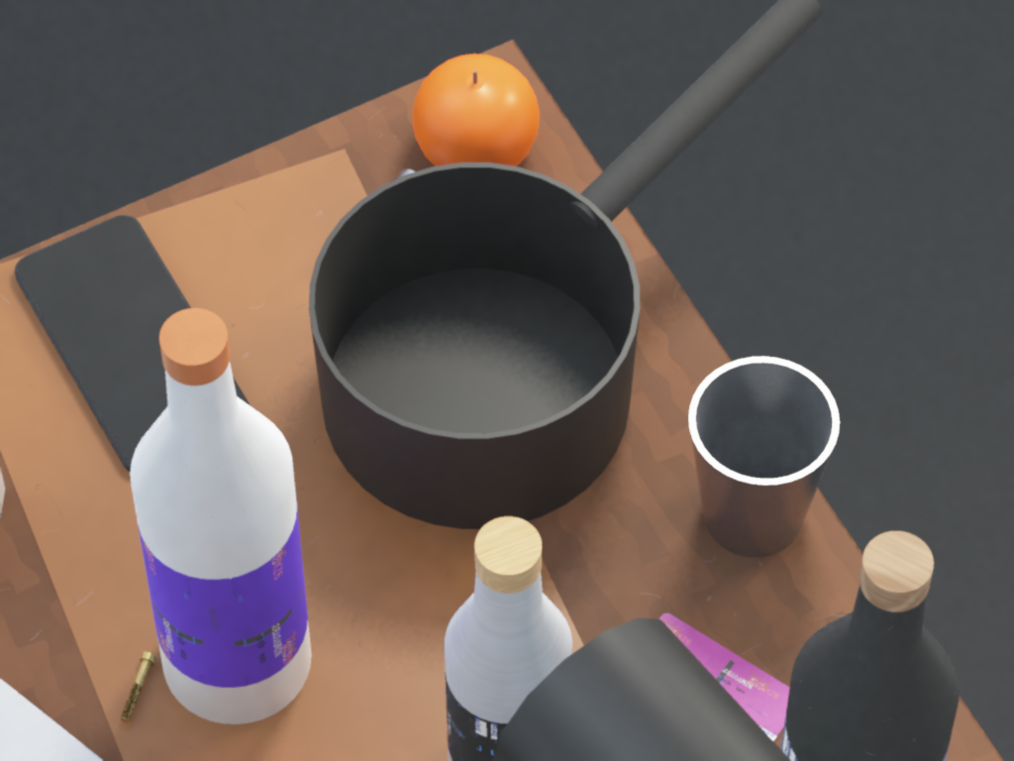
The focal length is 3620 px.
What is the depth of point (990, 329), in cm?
304.2
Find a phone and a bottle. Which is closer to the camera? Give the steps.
Phone: pixel (108, 322), depth ≈ 194.7 cm
Bottle: pixel (875, 670), depth ≈ 158.0 cm
Depths: 158.0 < 194.7
Closer to the camera: bottle
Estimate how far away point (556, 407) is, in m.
1.92
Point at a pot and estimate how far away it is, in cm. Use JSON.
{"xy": [499, 316], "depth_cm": 195.4}
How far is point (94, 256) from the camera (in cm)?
197.0
